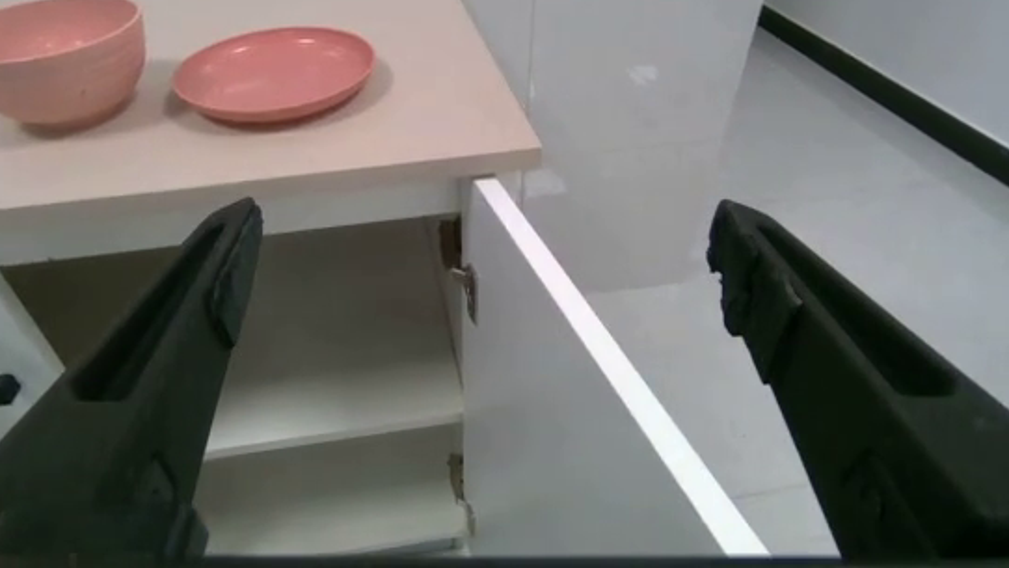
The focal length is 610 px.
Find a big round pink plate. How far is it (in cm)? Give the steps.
Location: (274, 75)
Edges: (173, 84), (372, 67)
Size in pixels = sqrt((372 - 173)**2 + (84 - 67)**2) = 200 px
Physical size ~ 16.6 cm
Distance = focal length * physical size / size in pixels = 610 * 16.6 / 200 = 50.6 cm
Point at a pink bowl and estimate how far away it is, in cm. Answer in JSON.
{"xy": [60, 62], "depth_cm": 43.1}
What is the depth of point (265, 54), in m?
0.57
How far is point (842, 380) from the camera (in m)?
0.08
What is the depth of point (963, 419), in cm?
7.3
